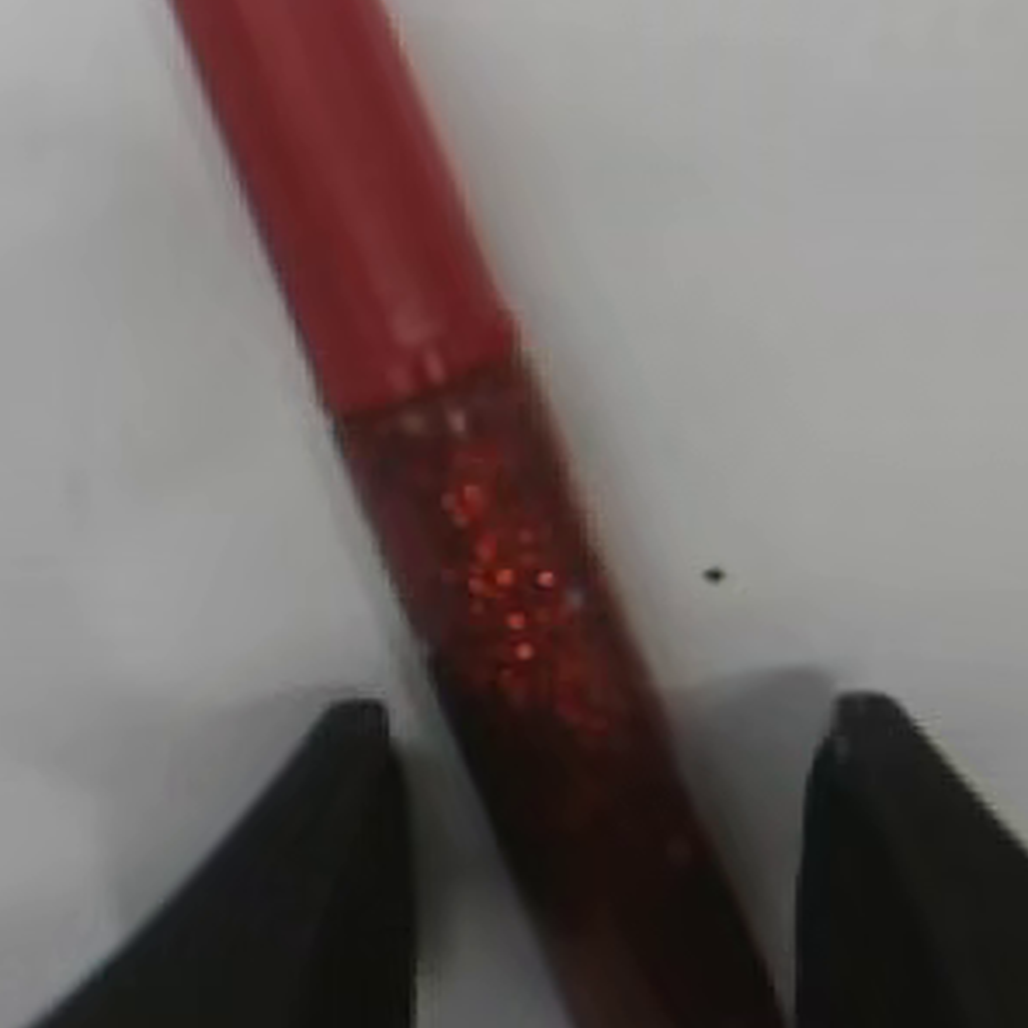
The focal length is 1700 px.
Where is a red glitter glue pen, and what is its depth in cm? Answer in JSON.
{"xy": [453, 494], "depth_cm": 10.8}
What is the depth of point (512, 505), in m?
0.109
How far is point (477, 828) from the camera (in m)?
0.123
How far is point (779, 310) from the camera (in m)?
0.120
